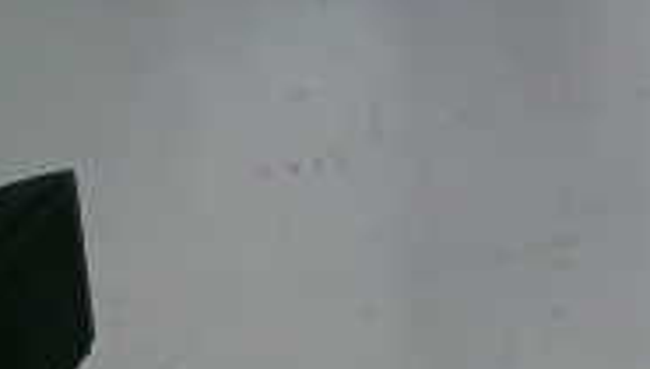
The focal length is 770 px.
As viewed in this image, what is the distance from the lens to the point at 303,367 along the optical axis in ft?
1.000

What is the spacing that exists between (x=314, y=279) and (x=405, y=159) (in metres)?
0.058

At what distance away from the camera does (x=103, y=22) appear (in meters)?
0.275

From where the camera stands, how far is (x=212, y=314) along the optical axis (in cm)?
29.9

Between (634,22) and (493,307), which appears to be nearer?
(634,22)

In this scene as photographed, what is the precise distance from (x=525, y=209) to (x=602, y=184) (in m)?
0.032

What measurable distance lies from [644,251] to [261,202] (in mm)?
153

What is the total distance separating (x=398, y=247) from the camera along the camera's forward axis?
29.6cm

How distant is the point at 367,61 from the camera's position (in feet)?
0.922

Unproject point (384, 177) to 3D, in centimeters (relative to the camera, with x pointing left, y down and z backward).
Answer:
(-2.3, -0.3, -29.0)

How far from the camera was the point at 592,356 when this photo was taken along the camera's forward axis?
1.010 ft

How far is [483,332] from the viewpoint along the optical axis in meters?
0.304

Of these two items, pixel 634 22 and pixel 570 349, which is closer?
pixel 634 22

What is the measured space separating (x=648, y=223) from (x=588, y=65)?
0.224 feet

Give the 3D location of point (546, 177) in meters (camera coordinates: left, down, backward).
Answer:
(-0.086, -0.003, -0.292)

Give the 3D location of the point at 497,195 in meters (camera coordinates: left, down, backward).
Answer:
(-0.067, 0.004, -0.293)

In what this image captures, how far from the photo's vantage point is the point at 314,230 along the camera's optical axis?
0.294 m

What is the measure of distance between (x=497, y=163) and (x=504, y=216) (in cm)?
2.1

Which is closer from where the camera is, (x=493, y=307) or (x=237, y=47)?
(x=237, y=47)

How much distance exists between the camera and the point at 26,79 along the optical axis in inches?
10.97
